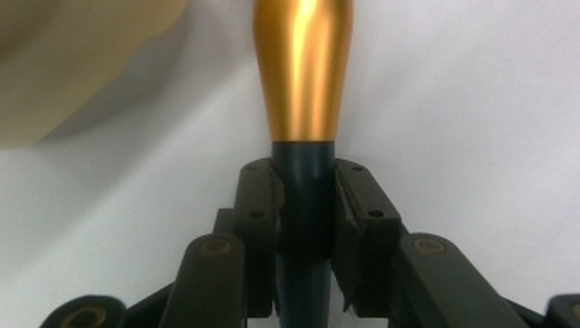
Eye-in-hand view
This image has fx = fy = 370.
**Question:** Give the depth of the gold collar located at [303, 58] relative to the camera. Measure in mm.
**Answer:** It's roughly 75 mm from the lens.

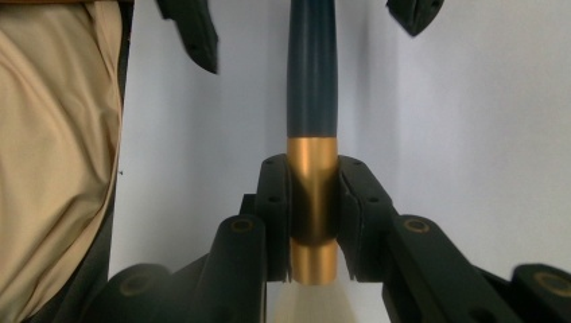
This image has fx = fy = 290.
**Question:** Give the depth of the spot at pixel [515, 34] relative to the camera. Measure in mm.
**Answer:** It's roughly 143 mm from the lens.

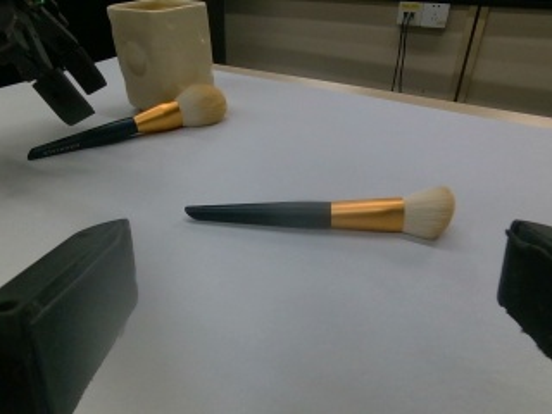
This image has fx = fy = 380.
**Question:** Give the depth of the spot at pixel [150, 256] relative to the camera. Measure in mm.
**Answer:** It's roughly 230 mm from the lens.

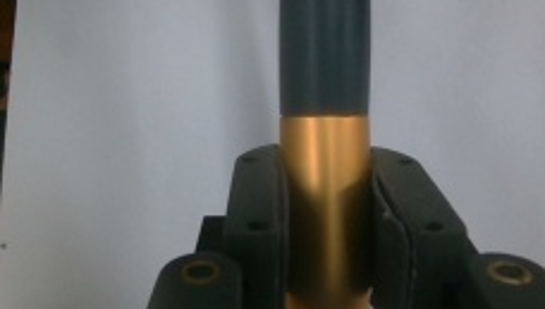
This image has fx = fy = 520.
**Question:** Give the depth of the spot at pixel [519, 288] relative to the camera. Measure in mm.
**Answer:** It's roughly 64 mm from the lens.

